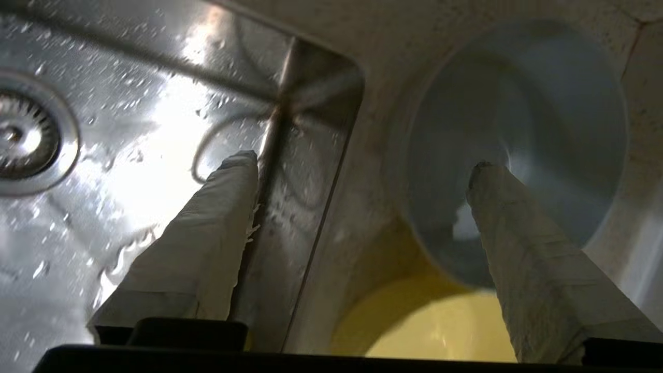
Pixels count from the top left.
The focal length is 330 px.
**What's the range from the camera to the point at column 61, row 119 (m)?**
About 0.323 m from the camera.

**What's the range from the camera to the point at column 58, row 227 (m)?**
About 0.338 m from the camera.

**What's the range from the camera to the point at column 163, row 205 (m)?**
About 0.359 m from the camera.

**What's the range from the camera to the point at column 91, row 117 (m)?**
About 0.329 m from the camera.

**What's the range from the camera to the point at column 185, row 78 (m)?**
About 0.343 m from the camera.

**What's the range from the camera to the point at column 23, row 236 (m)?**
About 0.332 m from the camera.

